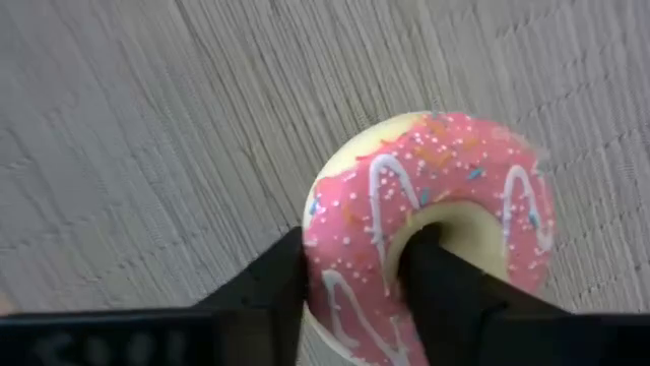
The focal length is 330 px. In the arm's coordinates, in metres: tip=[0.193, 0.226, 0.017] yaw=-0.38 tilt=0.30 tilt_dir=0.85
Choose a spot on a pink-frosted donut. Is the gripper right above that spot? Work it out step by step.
Pink-frosted donut: at (431, 217)
Where the gripper would land: (357, 246)
Error right in the image ~ 0.018 m
Error up in the image ~ 0.012 m
Image right, in the arm's axes = (cos(yaw), sin(yaw)) = (cos(-0.38), sin(-0.38)) = (0.929, -0.371)
Image up, in the arm's axes = (-sin(yaw), cos(yaw)) = (0.371, 0.929)
Move = error right * image right + error up * image up = 0.018 * (0.929, -0.371) + 0.012 * (0.371, 0.929) = (0.021, 0.004) m
New position = tip + move = (0.193, 0.226) + (0.021, 0.004) = (0.214, 0.230) m
Length of the move = sqrt(0.021**2 + 0.004**2) = 0.021 m
Lined up (within 0.02 m)? 0.021 >= 0.02, so no
